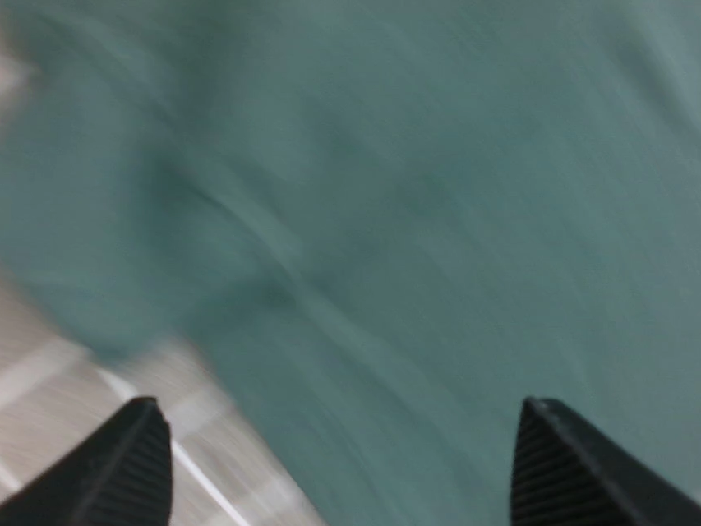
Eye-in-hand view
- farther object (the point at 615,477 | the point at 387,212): the point at 387,212
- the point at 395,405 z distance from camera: 9 inches
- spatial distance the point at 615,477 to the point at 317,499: 6 inches
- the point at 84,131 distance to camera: 8 inches
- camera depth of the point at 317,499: 9 inches
